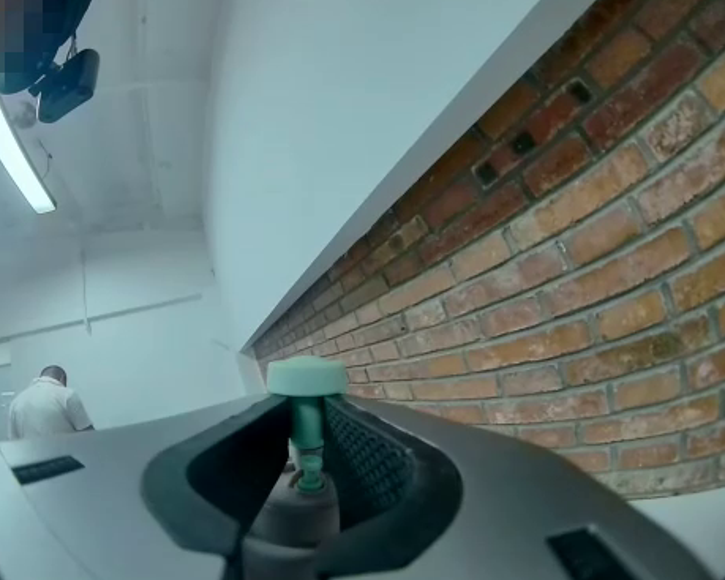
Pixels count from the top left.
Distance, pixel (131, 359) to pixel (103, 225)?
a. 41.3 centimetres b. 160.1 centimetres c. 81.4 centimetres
b.
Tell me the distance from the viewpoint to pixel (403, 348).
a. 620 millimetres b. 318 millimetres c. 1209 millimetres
a.
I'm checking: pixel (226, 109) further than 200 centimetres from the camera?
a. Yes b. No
b.
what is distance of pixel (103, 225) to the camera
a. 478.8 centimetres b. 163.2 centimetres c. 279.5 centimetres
b.
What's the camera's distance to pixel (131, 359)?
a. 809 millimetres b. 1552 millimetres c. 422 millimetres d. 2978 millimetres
b.
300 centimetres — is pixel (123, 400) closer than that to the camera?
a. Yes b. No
a.
